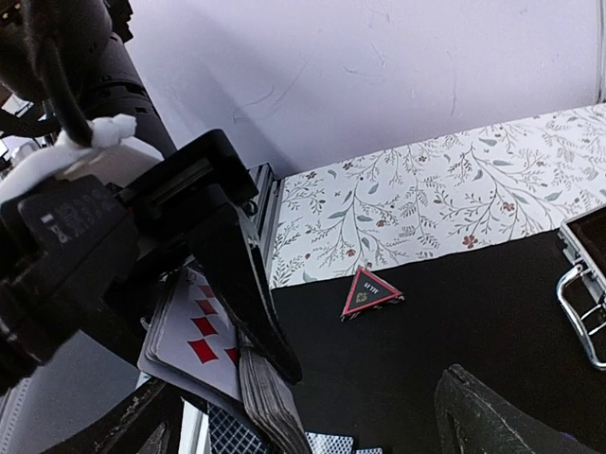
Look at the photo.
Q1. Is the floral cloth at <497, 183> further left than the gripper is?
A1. No

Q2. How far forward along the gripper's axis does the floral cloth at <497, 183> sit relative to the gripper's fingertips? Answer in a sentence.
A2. For the fingertips to be even with the floral cloth at <497, 183>, the arm must advance 29.6 cm.

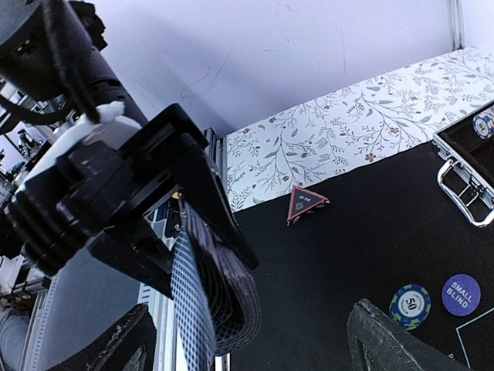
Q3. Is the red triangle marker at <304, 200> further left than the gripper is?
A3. No

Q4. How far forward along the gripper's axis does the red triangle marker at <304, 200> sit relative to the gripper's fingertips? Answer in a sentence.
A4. For the fingertips to be even with the red triangle marker at <304, 200>, the arm must advance 26.2 cm.

